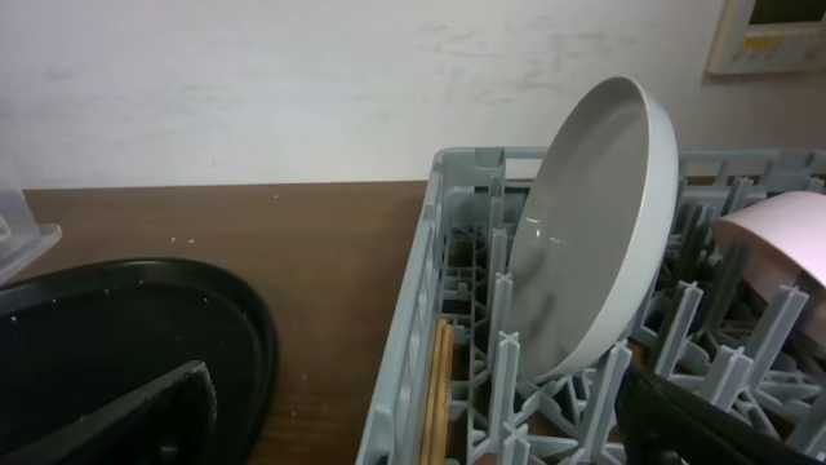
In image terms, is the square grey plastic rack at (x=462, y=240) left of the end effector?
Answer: No
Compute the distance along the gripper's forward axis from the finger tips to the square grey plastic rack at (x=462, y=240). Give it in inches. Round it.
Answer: Roughly 13 inches.
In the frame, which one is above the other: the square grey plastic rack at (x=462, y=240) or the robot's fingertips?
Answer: The square grey plastic rack at (x=462, y=240).
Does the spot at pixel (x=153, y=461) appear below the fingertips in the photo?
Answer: Yes.
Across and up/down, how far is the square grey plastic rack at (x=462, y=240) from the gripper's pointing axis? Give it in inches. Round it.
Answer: Right: 2 inches, down: 5 inches.
